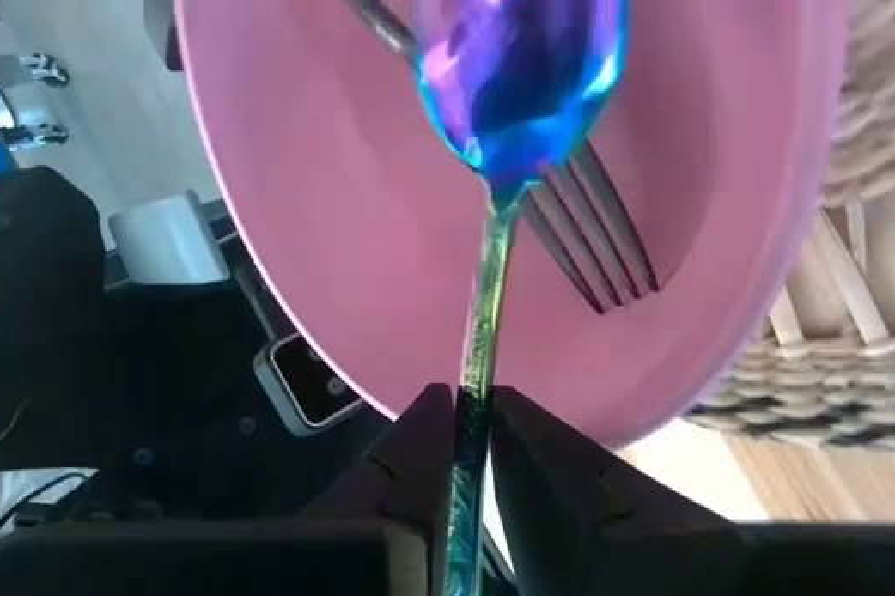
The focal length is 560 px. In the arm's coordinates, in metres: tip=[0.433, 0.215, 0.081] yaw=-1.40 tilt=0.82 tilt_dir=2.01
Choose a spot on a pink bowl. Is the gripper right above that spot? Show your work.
Pink bowl: pixel (354, 198)
Where the gripper would land: (607, 316)
Error right in the picture ≈ -0.078 m
Error up in the picture ≈ 0.014 m
Picture right, in the arm's axes = (cos(yaw), sin(yaw)) = (cos(-1.40), sin(-1.40)) = (0.170, -0.985)
Picture up, in the arm's axes = (-sin(yaw), cos(yaw)) = (0.985, 0.170)
Move = error right * picture right + error up * picture up = -0.078 * (0.170, -0.985) + 0.014 * (0.985, 0.170) = (0.001, 0.079) m
New position = tip + move = (0.433, 0.215) + (0.001, 0.079) = (0.434, 0.294) m
Length of the move = sqrt(0.001^2 + 0.079^2) = 0.079 m
Lined up (within 0.02 m)? 0.079 >= 0.02, so no
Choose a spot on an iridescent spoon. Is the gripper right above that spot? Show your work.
Iridescent spoon: pixel (517, 59)
Where the gripper would land: (607, 316)
Error right in the picture ≈ -0.011 m
Error up in the picture ≈ 0.061 m
Picture right, in the arm's axes = (cos(yaw), sin(yaw)) = (cos(-1.40), sin(-1.40)) = (0.170, -0.985)
Picture up, in the arm's axes = (-sin(yaw), cos(yaw)) = (0.985, 0.170)
Move = error right * picture right + error up * picture up = -0.011 * (0.170, -0.985) + 0.061 * (0.985, 0.170) = (0.058, 0.021) m
New position = tip + move = (0.433, 0.215) + (0.058, 0.021) = (0.491, 0.236) m
Length of the move = sqrt(0.058^2 + 0.021^2) = 0.062 m
Lined up (within 0.02 m)? 0.062 >= 0.02, so no
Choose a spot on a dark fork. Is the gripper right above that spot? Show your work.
Dark fork: pixel (591, 239)
Where the gripper would land: (607, 316)
Error right in the picture ≈ -0.011 m
Error up in the picture ≈ 0.016 m
Picture right, in the arm's axes = (cos(yaw), sin(yaw)) = (cos(-1.40), sin(-1.40)) = (0.170, -0.985)
Picture up, in the arm's axes = (-sin(yaw), cos(yaw)) = (0.985, 0.170)
Move = error right * picture right + error up * picture up = -0.011 * (0.170, -0.985) + 0.016 * (0.985, 0.170) = (0.014, 0.014) m
New position = tip + move = (0.433, 0.215) + (0.014, 0.014) = (0.447, 0.229) m
Length of the move = sqrt(0.014^2 + 0.014^2) = 0.01980 m
Lined up (within 0.02 m)? 0.01980 < 0.02, so yes
